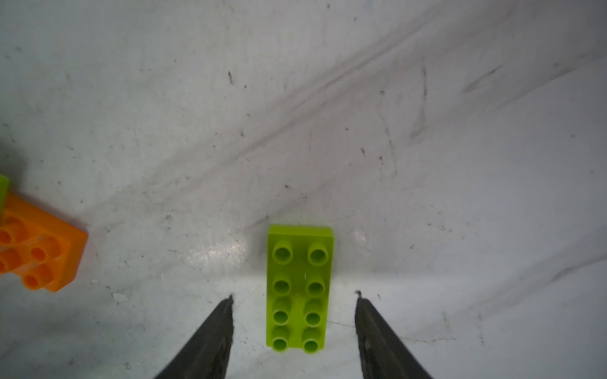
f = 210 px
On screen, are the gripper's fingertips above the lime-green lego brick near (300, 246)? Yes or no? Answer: No.
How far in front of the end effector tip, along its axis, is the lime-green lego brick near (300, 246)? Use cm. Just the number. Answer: 2
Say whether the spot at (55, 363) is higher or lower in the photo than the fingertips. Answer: Lower.
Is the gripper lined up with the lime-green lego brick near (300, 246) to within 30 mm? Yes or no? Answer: Yes.
